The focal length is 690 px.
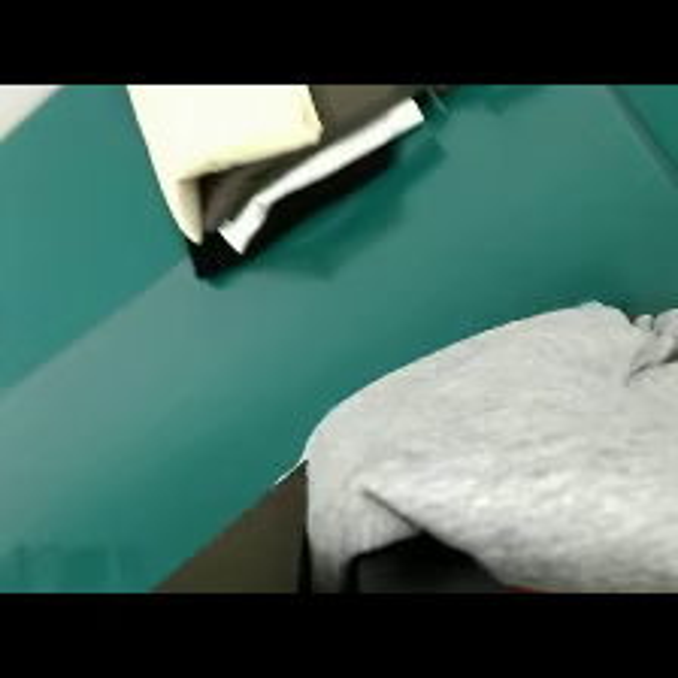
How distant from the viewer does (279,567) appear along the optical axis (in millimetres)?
114
